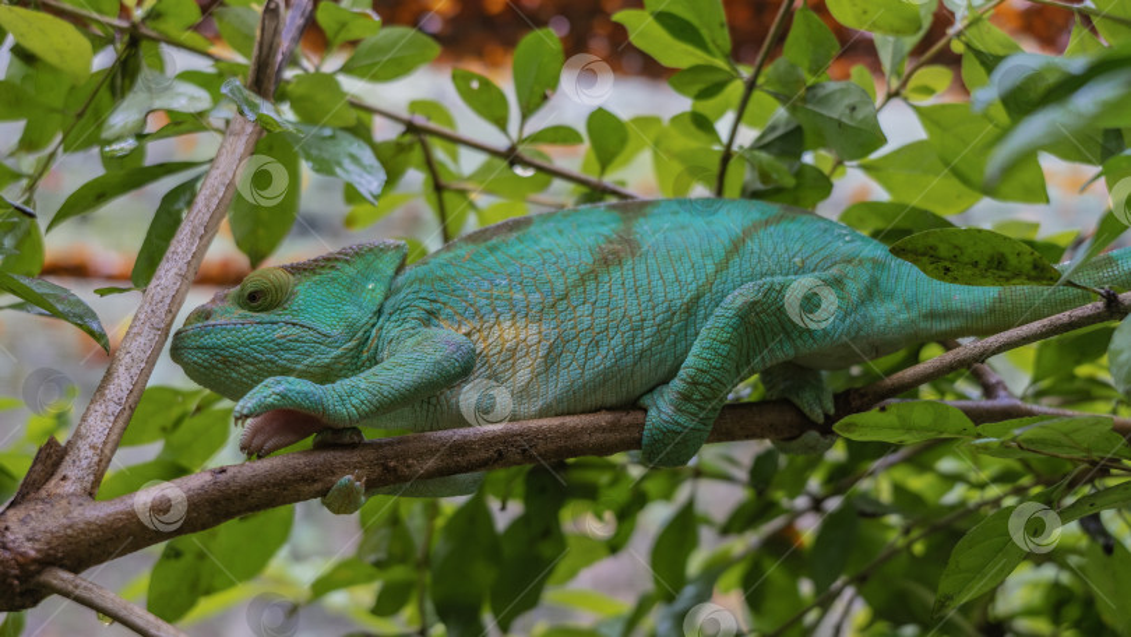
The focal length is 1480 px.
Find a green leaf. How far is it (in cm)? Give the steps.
Pixel: (975, 257)
Opposite edges: (891, 246), (1059, 271)
Apparent size = √((1059 - 891)² + (271 - 246)²) = 170 px
True size ≈ 5.5 cm
Distance from the camera = focal length × true size / apparent size = 1480 × 5.5 / 170 = 47.9 cm
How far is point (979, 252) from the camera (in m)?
0.481
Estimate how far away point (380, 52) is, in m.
0.655
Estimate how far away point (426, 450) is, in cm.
51.2
